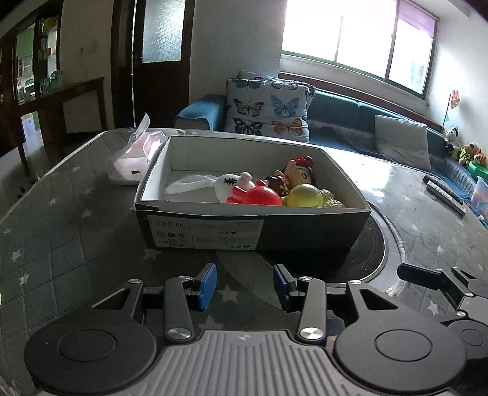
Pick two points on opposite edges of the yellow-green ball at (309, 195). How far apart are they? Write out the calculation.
Real size ≈ 4.6 cm
Edges: (288, 195), (323, 196)
Size in pixels = √((323 − 288)² + (196 − 195)²) = 35 px
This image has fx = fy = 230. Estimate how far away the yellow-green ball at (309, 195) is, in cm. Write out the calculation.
Distance = focal length × real size / size in pixels = 230 × 4.6 / 35 = 30.2 cm
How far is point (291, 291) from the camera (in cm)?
10.9
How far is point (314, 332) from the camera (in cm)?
6.2
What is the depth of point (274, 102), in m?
1.467
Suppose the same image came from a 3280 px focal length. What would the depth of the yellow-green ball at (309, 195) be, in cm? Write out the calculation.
Distance = focal length × real size / size in pixels = 3280 × 4.6 / 35 = 431.1 cm
